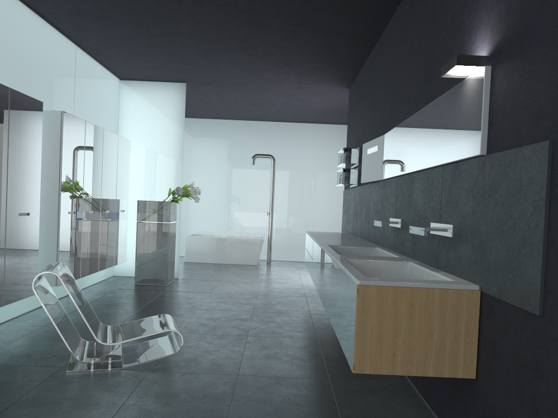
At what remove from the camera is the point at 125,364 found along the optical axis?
4.32 m

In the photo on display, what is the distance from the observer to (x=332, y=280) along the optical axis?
417 cm

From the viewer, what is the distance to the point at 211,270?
10.8m

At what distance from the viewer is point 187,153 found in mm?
13092

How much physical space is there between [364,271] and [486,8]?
7.00 ft

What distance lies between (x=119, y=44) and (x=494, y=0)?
5757 mm

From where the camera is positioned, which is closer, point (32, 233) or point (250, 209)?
point (32, 233)

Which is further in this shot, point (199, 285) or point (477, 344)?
point (199, 285)

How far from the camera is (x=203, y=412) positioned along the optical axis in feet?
11.4

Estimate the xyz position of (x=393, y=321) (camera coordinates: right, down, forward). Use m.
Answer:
(0.68, 0.61, 2.87)

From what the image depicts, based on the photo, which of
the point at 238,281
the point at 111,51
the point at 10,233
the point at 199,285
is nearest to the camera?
the point at 10,233

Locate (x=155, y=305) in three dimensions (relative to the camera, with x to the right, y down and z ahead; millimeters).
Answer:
(-1784, 1232, 6951)

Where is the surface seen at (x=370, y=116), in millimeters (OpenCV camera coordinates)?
(1293, -1449, 6802)

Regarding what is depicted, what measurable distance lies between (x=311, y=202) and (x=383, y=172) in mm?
7544

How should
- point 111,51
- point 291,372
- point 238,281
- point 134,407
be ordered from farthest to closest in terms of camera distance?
1. point 238,281
2. point 111,51
3. point 291,372
4. point 134,407

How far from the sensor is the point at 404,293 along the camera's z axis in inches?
113

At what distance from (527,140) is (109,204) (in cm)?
672

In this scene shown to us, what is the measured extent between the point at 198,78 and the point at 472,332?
24.2ft

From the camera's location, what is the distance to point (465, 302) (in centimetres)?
287

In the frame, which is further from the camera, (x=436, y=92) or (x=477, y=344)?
(x=436, y=92)

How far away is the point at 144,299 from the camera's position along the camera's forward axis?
7341 millimetres

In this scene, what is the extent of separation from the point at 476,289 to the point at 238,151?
10.7 m

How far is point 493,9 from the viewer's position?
2.89m
